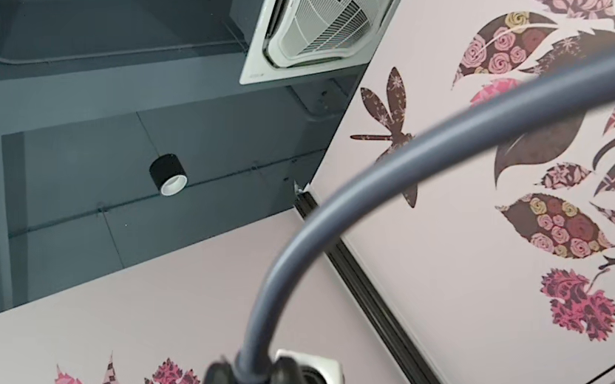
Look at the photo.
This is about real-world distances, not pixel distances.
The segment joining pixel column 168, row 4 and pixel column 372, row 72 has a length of 230 cm.
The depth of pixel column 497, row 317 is 78 cm.
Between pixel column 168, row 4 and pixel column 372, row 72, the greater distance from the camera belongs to pixel column 168, row 4.
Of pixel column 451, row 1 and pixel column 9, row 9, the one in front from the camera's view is pixel column 451, row 1.
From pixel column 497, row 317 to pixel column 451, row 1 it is 43 cm.
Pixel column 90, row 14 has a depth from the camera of 248 cm.
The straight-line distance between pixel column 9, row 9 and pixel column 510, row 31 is 251 cm.
